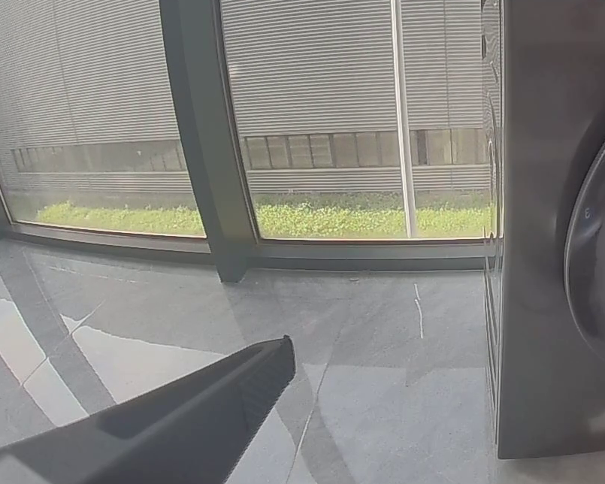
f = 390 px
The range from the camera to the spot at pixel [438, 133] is 0.947 m.
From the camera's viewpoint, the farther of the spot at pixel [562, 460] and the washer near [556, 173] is the spot at pixel [562, 460].
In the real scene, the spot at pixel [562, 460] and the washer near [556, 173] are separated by 0.539 m, point to point.
